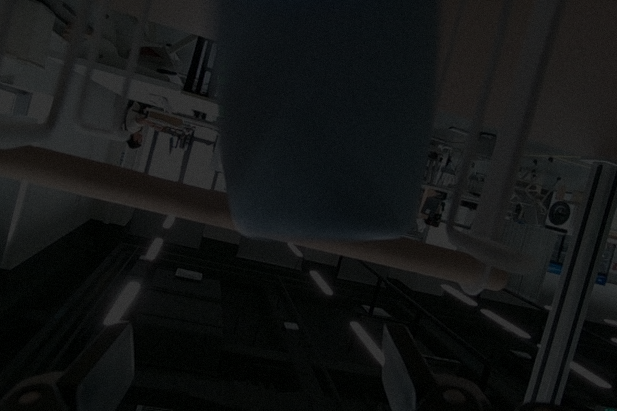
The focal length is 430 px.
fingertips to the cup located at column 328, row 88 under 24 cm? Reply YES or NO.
YES
